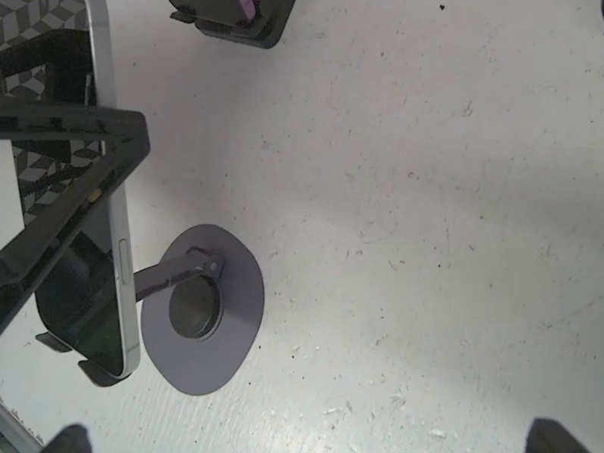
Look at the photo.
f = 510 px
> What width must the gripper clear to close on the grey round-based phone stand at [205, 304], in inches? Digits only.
3.3
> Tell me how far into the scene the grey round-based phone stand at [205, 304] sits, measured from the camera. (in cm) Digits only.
27.3
